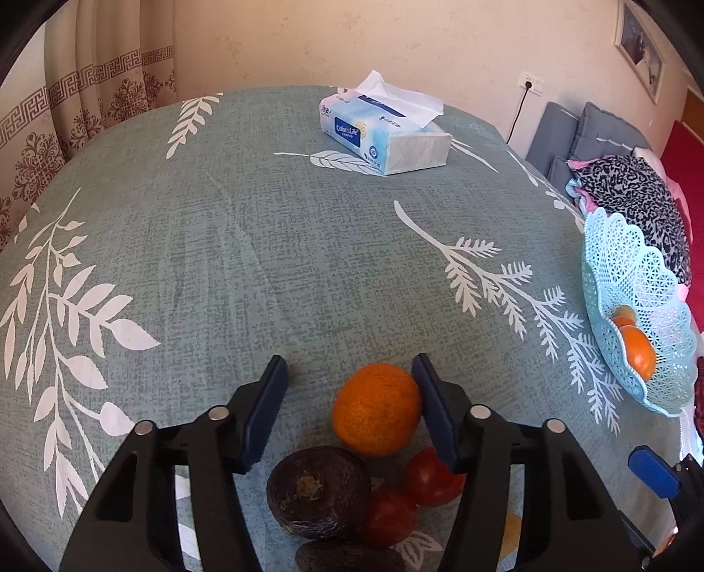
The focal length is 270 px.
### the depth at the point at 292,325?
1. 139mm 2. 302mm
1

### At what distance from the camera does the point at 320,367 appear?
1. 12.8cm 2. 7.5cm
1

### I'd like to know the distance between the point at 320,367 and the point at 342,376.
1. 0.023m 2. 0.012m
2

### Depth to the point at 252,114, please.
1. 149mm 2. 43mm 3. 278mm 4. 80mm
3

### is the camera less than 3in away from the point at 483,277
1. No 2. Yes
1

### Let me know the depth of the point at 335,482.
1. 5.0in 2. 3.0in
2

